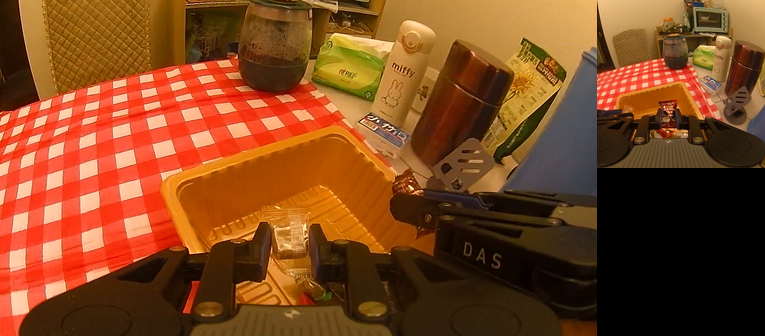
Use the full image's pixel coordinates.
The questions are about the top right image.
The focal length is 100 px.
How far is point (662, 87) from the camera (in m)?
0.298
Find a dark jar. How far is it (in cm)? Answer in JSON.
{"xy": [675, 52], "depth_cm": 43.1}
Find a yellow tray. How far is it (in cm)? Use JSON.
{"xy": [648, 93], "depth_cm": 29.7}
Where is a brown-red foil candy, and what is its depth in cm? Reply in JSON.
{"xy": [669, 109], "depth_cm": 13.7}
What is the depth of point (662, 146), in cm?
5.1
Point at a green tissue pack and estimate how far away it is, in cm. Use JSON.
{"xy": [703, 57], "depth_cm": 46.3}
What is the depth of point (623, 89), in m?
0.418
